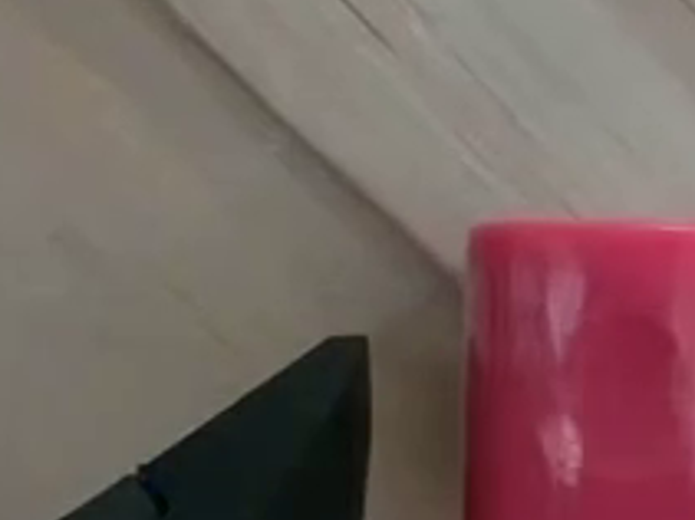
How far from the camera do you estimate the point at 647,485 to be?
8.8 cm

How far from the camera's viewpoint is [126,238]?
0.379 feet

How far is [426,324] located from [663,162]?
0.030 metres

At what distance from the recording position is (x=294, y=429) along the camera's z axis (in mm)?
85

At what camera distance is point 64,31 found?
4.56 inches

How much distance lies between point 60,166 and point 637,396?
0.064m

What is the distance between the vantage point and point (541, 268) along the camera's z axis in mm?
90

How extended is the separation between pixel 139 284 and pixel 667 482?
0.058m

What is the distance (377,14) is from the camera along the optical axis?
11.2cm

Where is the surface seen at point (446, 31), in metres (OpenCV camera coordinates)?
(0.011, -0.024, 0.112)

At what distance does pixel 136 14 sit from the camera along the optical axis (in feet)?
0.377

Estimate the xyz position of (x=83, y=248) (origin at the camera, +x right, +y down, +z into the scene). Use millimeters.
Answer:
(-27, -1, 116)

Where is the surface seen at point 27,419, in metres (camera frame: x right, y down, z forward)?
(-0.032, 0.016, 0.117)

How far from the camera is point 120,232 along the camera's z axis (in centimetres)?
11.6

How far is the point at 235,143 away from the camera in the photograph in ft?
0.375

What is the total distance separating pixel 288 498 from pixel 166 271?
0.138 feet
